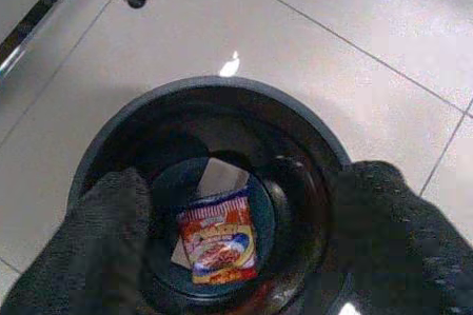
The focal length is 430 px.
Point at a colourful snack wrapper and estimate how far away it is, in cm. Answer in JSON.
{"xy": [216, 228], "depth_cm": 60.6}
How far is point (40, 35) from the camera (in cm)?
66.9
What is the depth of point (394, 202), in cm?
7.7
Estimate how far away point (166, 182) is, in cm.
62.1
